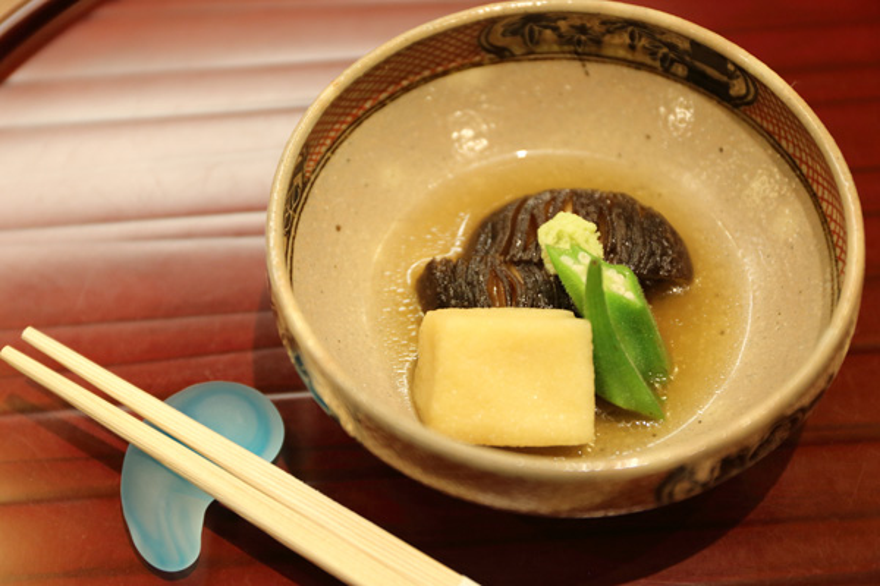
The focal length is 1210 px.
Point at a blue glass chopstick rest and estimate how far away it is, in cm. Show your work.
Location: (176, 497)
Edge pixels: (138, 551), (251, 388)
Size in pixels = sqrt((251 - 138)^2 + (551 - 388)^2) = 198 px
Real size ≈ 4.7 cm
Distance from the camera = focal length * real size / size in pixels = 1210 * 4.7 / 198 = 28.7 cm
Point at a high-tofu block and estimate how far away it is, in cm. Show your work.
Location: (506, 377)
Edge pixels: (417, 364), (593, 388)
Size in pixels = sqrt((593 - 417)^2 + (388 - 364)^2) = 178 px
Real size ≈ 4.0 cm
Distance from the camera = focal length * real size / size in pixels = 1210 * 4.0 / 178 = 27.2 cm
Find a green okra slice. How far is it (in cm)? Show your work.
Location: (613, 355)
Edge pixels: (587, 265), (637, 412)
Size in pixels = sqrt((637 - 587)^2 + (412 - 265)^2) = 155 px
Real size ≈ 3.7 cm
Distance from the camera = focal length * real size / size in pixels = 1210 * 3.7 / 155 = 28.9 cm
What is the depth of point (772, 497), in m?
0.284
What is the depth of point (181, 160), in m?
0.359
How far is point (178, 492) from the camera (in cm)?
28.6
